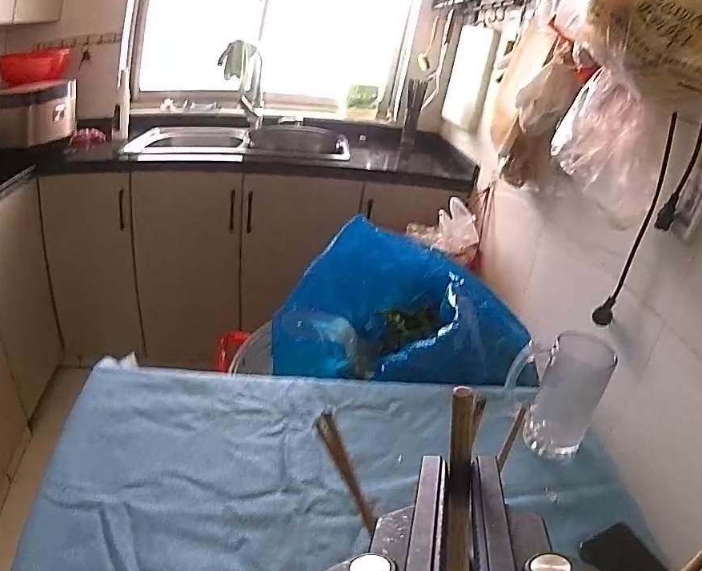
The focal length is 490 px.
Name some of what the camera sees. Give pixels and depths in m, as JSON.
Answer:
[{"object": "blue cloth", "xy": [185, 496], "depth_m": 0.465}, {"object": "blue plastic bag", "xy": [393, 312], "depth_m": 0.953}]

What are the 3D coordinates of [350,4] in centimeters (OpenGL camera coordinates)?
(-6.2, 114.1, -177.7)

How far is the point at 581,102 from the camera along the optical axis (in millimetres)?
652

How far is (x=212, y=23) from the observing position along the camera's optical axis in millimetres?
1785

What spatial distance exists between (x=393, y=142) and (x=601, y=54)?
137.1 centimetres

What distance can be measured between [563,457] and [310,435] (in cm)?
32.4

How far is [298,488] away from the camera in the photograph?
19.46 inches

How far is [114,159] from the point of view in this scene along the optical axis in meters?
1.379

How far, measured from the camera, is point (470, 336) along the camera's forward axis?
75.4cm

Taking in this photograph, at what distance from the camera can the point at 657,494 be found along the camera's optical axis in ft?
1.905

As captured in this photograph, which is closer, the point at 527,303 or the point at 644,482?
the point at 644,482

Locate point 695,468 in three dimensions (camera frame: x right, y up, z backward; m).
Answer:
(0.462, -0.246, -0.516)

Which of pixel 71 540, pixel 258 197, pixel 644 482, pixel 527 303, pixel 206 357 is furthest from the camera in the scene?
pixel 206 357

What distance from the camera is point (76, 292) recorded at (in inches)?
61.26

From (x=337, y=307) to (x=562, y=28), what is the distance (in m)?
0.589

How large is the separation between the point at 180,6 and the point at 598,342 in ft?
6.593

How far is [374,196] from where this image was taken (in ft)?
4.924

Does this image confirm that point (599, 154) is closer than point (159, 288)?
Yes
